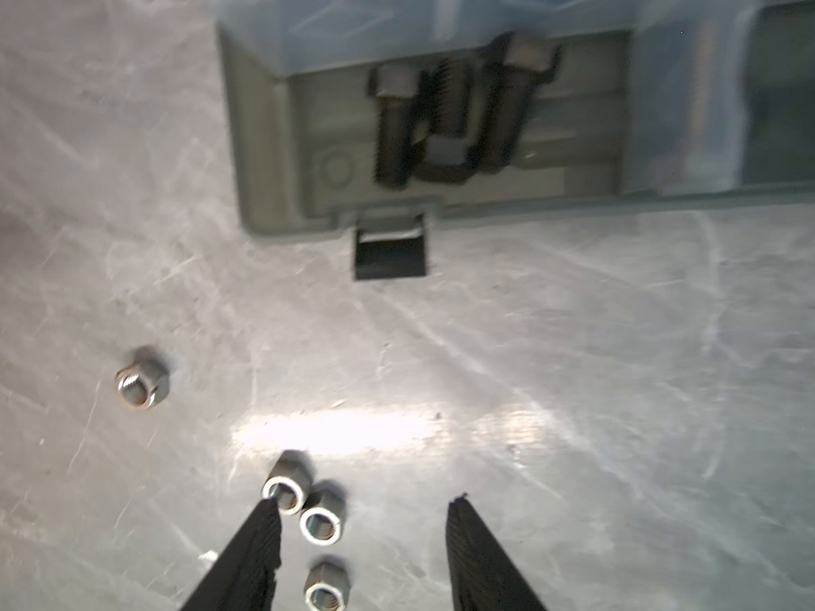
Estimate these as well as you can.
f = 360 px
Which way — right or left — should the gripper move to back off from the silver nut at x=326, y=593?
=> Right
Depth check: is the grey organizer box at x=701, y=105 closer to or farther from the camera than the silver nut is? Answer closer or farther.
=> Closer
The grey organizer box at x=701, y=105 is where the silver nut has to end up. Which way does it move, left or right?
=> Right
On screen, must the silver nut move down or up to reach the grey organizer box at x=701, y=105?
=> Up
